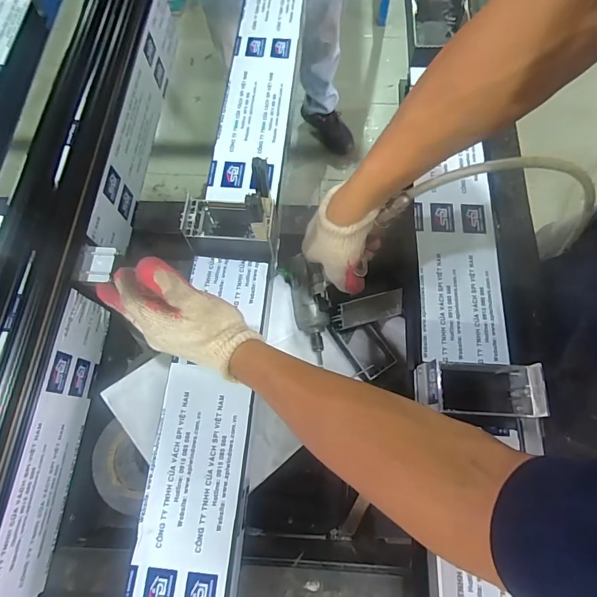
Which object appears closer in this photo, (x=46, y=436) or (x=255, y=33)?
(x=46, y=436)

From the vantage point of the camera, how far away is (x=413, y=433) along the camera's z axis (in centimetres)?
26.3

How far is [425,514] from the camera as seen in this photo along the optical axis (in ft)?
0.759

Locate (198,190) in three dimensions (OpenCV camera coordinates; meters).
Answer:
(-0.403, -0.436, 1.557)

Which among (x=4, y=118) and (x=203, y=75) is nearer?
(x=4, y=118)

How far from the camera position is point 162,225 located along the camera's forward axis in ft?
1.886

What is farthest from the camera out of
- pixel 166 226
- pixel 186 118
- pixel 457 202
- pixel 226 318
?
pixel 186 118

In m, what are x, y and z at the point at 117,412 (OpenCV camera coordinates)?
(-0.225, 0.142, 0.479)

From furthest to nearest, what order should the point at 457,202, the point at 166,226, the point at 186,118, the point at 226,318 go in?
the point at 186,118 > the point at 166,226 > the point at 457,202 > the point at 226,318

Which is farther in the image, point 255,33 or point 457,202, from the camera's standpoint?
point 255,33

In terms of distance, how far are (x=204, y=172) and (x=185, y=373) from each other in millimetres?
1301

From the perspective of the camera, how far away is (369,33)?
6.016ft

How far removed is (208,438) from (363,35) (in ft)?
6.626

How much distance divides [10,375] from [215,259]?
0.252m

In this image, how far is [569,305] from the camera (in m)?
0.431

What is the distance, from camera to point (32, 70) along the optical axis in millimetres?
698

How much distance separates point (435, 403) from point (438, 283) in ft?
0.520

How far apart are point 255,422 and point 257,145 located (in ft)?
1.285

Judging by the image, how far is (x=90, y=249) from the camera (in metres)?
0.458

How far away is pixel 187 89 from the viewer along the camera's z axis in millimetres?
1709

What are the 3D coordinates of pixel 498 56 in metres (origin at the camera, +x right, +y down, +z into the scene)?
(0.144, -0.174, 0.277)

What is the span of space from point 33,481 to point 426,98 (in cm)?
51.8

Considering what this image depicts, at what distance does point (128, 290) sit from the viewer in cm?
40.9
